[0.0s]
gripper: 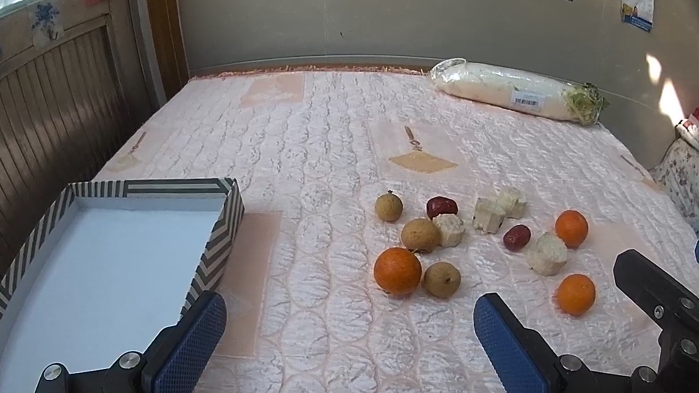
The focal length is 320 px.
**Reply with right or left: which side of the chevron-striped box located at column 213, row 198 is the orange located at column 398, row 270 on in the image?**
right

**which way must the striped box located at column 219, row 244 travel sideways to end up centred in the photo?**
right

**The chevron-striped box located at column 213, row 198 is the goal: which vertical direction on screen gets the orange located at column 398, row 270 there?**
up

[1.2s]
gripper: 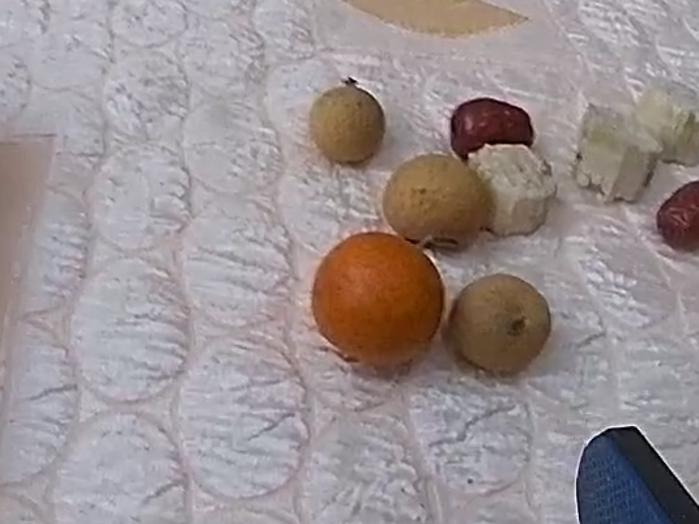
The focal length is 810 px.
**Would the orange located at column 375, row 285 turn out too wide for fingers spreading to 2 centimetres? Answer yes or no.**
yes

